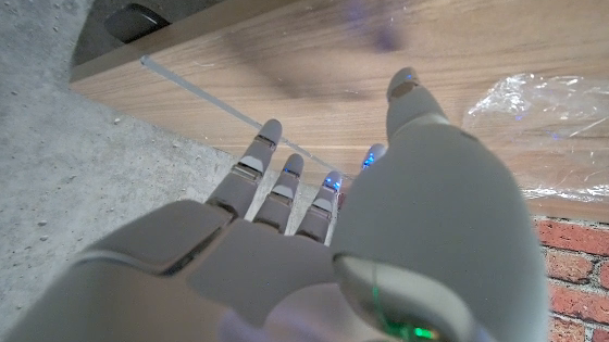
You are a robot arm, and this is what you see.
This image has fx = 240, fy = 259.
**Estimate the distance that separates the point at 275,207 and the point at 539,125. Use centimetres. Leave out the unit.**
22.0

**Depth to the point at 574,229, please. Use centimetres. Leave out the unit.**
52.4

**Looking at this photo, what's the depth of the point at 360,140, in centimetres? Leave out the unit.**
30.2

**What's the depth of the point at 275,207 in this frame, in centimetres? Leave out the unit.**
12.4

**Which object has the greater depth, the point at 605,7 or the point at 539,125?**
point at 539,125

**The point at 579,285 — depth, in centimetres? Leave out the unit.**
49.9

**In this picture, how far from the camera is the point at 311,115, in centimetres? Leave out the unit.**
26.1

